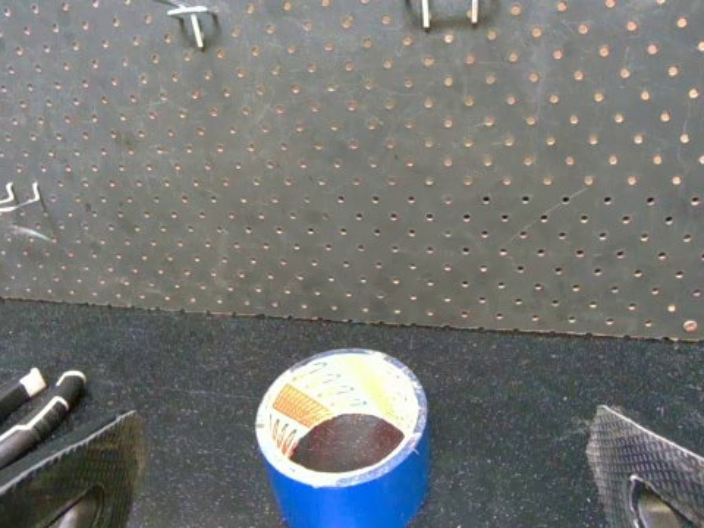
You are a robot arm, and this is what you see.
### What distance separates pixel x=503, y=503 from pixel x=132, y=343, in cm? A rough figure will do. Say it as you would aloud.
thirty-one centimetres

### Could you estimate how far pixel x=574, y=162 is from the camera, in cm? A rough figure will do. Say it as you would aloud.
thirty centimetres

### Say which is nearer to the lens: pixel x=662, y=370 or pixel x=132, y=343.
pixel x=662, y=370

